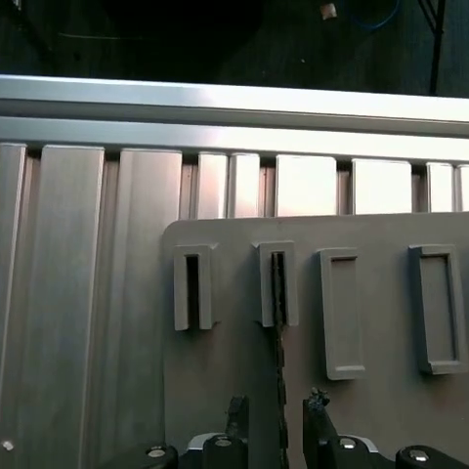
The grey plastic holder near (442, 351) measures 2 centimeters across.
